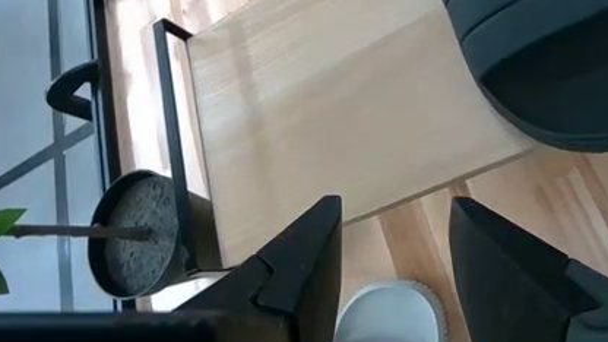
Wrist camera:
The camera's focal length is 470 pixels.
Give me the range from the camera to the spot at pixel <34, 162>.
8.3 ft
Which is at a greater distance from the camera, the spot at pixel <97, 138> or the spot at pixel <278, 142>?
The spot at pixel <97, 138>
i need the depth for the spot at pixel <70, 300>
7.0 ft
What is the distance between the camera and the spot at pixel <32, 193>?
8.1 ft
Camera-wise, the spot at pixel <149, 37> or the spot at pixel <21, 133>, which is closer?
The spot at pixel <149, 37>
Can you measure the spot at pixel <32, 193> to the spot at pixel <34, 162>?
0.5 ft
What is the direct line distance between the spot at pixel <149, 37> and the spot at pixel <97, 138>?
0.5 ft
